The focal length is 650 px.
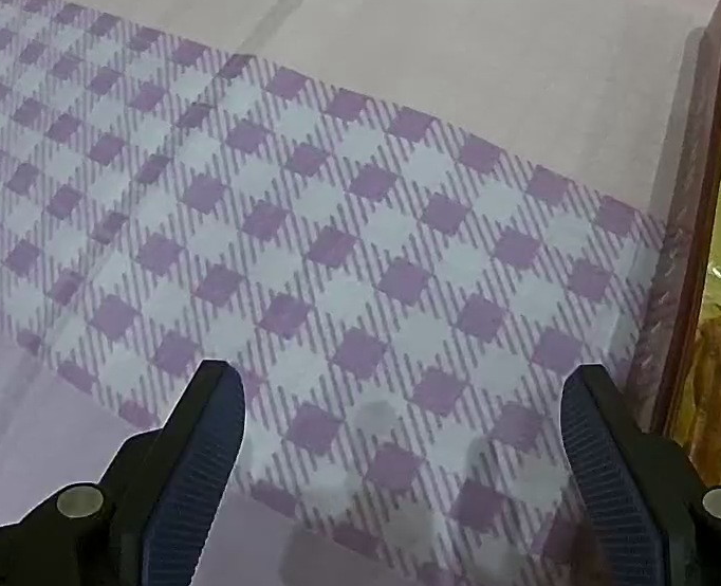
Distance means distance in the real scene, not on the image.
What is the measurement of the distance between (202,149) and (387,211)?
7.1 cm

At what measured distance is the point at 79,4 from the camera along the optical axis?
0.26 meters

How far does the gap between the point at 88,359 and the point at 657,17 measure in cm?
25.7

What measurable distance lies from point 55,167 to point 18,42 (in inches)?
3.34

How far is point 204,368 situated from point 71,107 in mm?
176

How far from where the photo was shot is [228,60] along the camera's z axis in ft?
0.79

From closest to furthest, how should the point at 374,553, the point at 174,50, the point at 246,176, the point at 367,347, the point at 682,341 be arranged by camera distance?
the point at 682,341
the point at 374,553
the point at 367,347
the point at 246,176
the point at 174,50

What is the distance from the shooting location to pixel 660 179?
0.21m

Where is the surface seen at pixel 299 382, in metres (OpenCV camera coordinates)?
(-0.018, 0.026, 0.189)

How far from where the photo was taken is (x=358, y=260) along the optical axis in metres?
0.20

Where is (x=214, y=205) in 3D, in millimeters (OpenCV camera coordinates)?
(-49, -28, 214)

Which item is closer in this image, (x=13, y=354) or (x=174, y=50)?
(x=13, y=354)

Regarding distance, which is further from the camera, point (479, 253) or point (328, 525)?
point (479, 253)

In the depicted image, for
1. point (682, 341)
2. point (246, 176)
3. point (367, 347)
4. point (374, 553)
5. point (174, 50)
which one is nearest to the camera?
point (682, 341)

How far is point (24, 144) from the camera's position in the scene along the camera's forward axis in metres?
0.23

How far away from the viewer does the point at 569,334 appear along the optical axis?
19.0cm

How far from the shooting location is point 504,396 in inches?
7.27

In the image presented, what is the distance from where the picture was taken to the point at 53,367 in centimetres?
19.7

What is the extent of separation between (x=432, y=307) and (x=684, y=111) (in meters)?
0.13

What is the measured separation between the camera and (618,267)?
0.20 m

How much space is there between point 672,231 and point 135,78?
0.681 feet

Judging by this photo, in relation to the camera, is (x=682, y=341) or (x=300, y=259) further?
(x=300, y=259)

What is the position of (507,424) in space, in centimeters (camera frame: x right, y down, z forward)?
(4.2, 3.8, 18.2)
